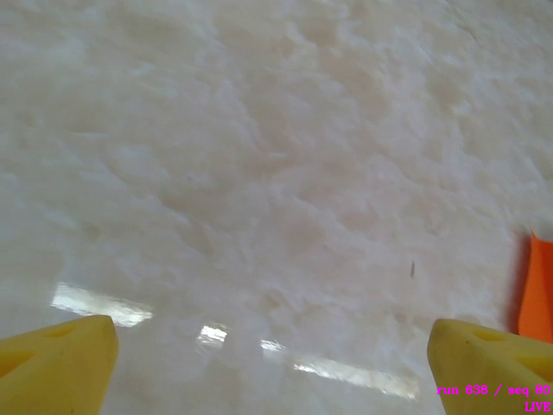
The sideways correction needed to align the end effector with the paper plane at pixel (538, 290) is 21.9 cm to the right.
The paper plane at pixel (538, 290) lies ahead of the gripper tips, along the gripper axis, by 15.3 cm.
